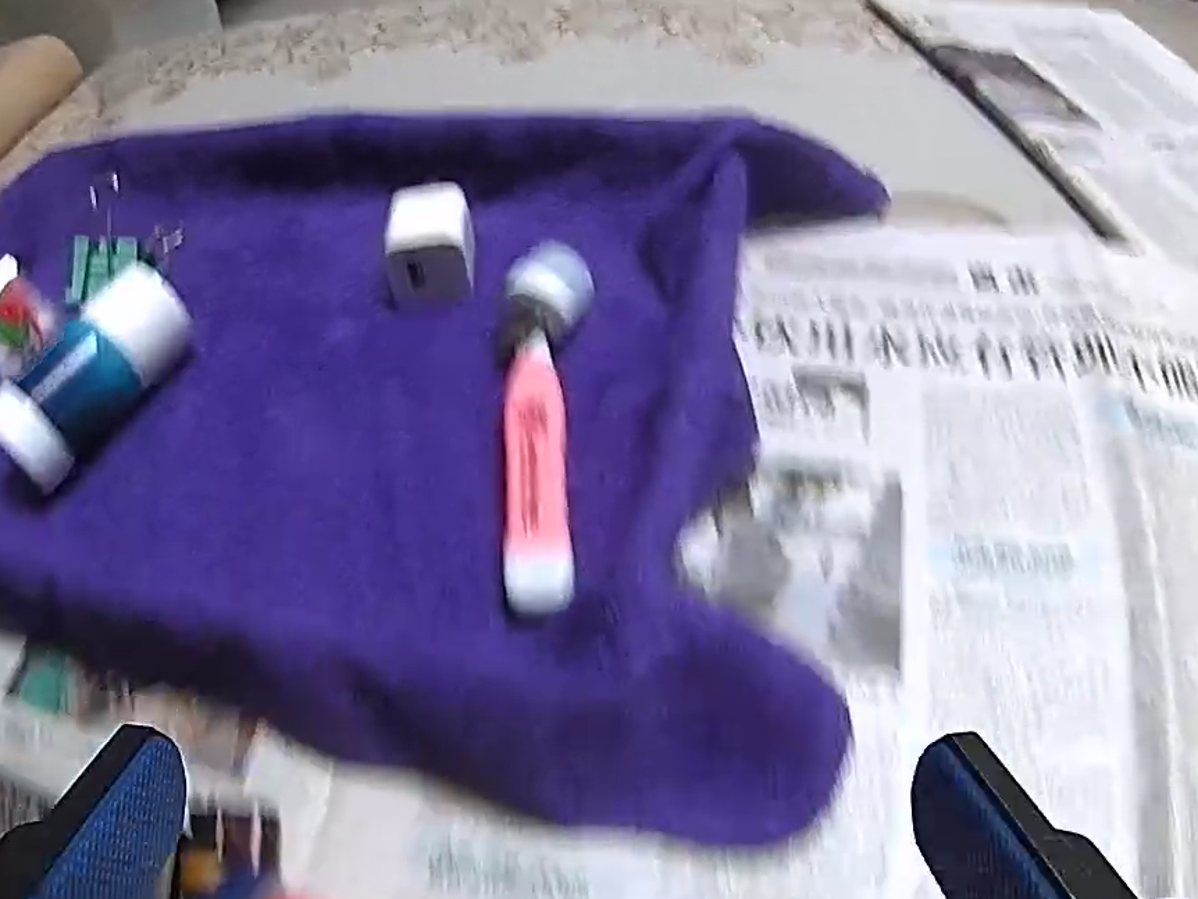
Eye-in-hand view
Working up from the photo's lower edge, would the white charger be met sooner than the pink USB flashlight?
no
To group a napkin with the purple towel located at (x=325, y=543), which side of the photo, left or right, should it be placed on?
left
